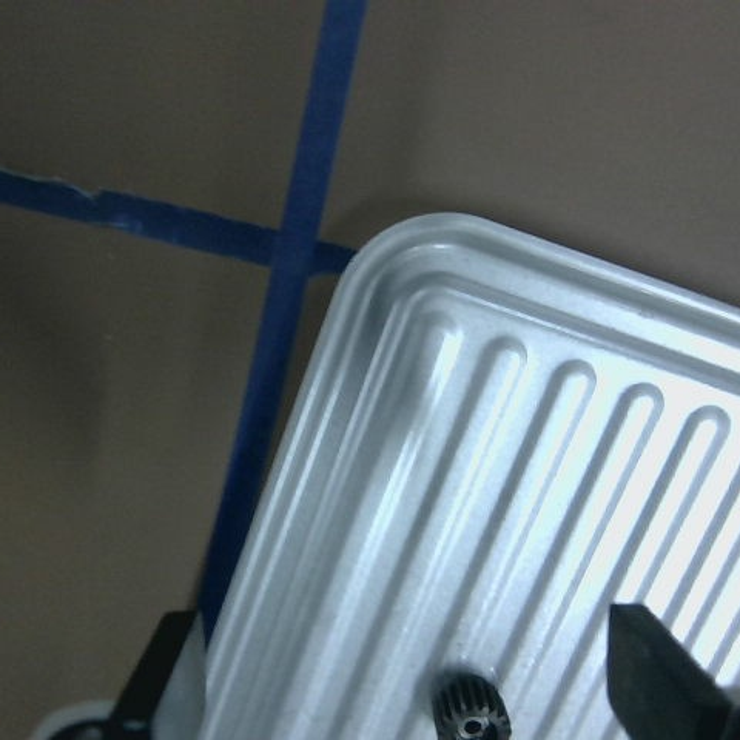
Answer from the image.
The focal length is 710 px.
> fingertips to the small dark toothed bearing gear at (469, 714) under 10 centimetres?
yes
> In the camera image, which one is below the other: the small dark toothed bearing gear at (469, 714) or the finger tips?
the small dark toothed bearing gear at (469, 714)
